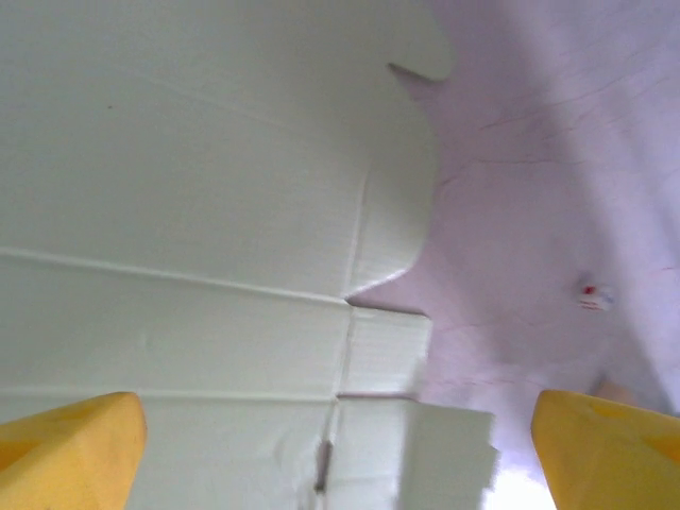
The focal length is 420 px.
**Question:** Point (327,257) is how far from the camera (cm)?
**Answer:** Its depth is about 16.7 cm.

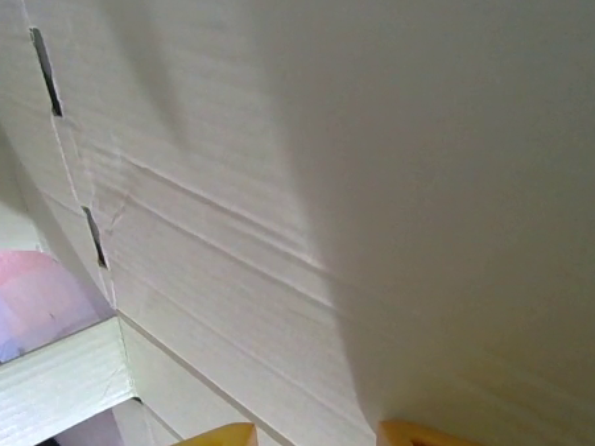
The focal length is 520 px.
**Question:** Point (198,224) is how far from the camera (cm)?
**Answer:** Its depth is about 10.9 cm.

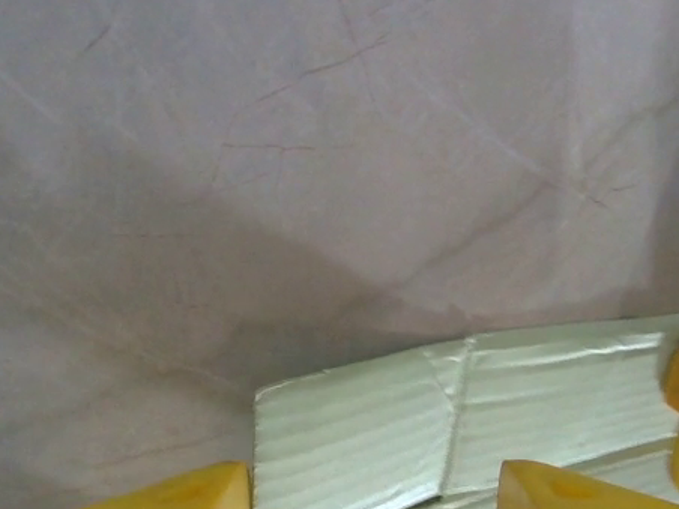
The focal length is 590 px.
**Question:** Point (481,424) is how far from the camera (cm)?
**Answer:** Its depth is about 12.1 cm.

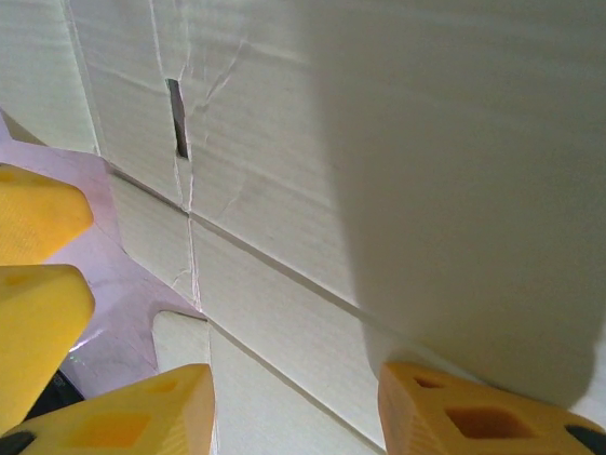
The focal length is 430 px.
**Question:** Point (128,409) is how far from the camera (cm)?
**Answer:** Its depth is about 7.0 cm.

